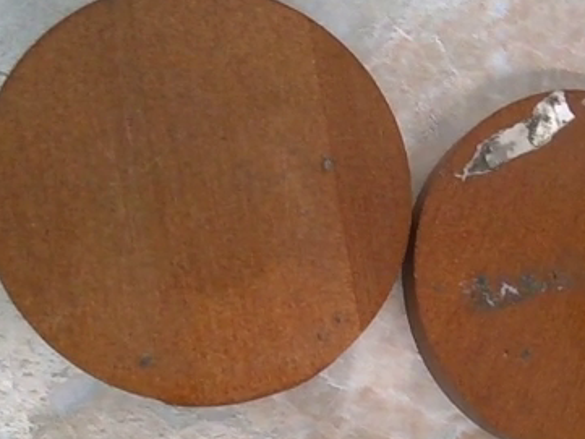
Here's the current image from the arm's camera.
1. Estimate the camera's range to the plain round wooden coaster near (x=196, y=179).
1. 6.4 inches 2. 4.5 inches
1
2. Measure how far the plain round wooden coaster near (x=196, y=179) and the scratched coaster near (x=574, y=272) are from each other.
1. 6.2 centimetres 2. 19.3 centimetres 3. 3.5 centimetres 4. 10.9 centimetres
4
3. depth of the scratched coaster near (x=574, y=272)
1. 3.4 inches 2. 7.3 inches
2
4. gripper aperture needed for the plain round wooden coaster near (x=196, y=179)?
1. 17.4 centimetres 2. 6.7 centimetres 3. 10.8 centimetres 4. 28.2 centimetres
3
